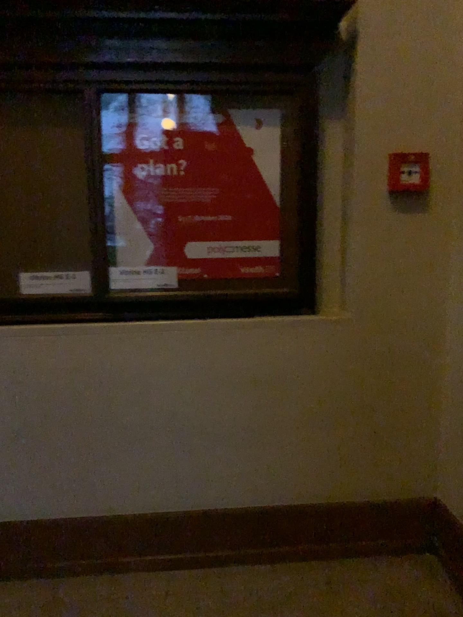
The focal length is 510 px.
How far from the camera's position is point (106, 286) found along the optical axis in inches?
73.3

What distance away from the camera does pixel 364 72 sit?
181 centimetres

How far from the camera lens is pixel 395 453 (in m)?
2.03

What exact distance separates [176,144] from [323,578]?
1703 mm

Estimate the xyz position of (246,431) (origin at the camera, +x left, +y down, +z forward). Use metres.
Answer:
(-0.06, 0.50, 1.97)

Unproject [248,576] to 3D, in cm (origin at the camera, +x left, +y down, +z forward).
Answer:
(-7, 103, 192)

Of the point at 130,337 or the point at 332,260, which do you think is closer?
the point at 130,337

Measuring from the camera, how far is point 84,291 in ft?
6.10

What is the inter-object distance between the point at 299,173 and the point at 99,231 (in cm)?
77

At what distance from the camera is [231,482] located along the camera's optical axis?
2.00 metres

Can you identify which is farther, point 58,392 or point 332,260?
point 332,260

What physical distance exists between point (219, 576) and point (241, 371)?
777 mm

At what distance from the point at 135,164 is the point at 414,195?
1.03 metres

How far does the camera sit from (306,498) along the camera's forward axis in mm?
2023

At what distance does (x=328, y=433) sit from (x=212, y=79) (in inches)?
54.6

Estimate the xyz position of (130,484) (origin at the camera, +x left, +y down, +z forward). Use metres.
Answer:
(0.39, 0.70, 1.96)

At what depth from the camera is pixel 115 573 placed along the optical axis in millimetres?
1931

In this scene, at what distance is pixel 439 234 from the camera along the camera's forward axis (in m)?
1.90

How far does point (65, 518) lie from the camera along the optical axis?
1.96 meters

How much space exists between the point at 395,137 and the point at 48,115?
1.26 metres
